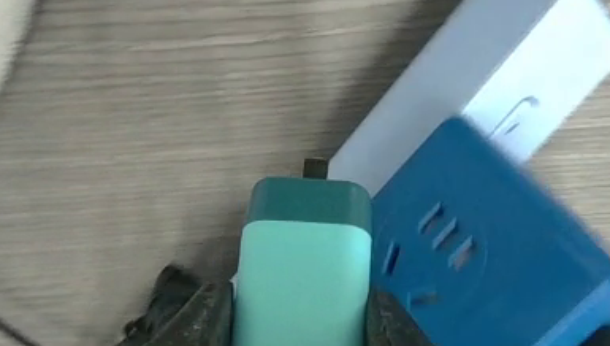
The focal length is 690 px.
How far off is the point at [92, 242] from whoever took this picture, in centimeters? 23.8 centimeters, roughly.
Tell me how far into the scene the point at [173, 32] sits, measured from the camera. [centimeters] Its depth is about 21.4 centimeters.
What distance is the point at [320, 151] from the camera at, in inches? Estimated at 9.0 inches.
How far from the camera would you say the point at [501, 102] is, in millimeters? It's roughly 188 millimeters from the lens.
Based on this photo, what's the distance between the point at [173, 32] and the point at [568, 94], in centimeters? Approximately 11.9 centimeters.
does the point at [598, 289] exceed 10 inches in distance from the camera no
